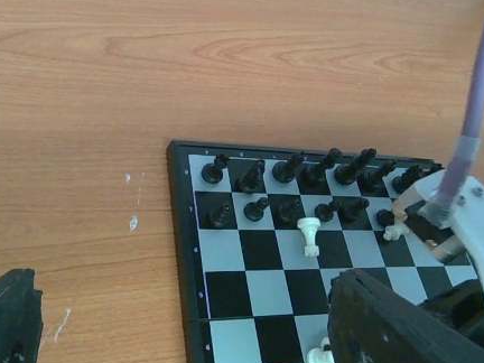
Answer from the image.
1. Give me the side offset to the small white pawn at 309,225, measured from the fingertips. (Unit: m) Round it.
Right: 0.10 meters
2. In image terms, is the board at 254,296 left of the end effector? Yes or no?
No
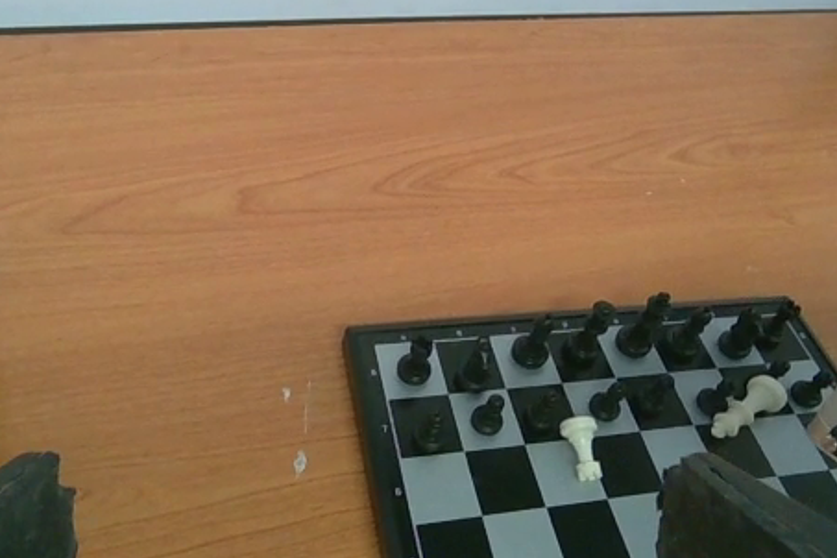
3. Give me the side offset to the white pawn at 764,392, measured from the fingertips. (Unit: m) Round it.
Right: 0.21 meters
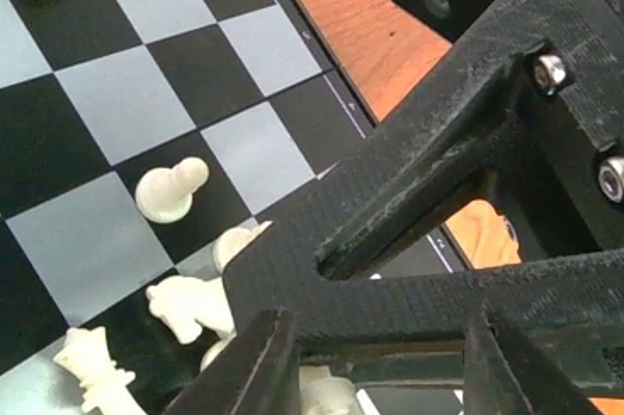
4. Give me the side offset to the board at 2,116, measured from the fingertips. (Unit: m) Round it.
Left: 0.10 meters
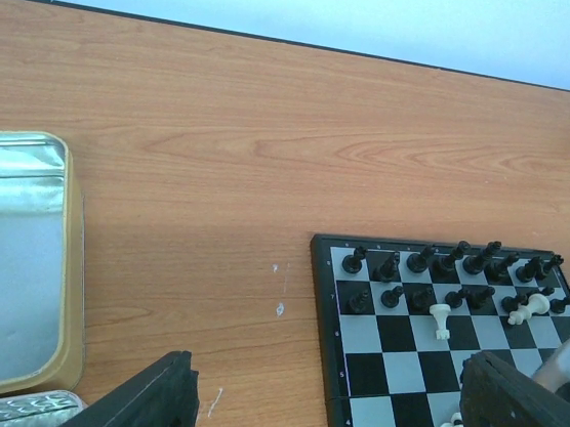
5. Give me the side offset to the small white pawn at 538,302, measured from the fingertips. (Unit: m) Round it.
Right: 0.20 meters
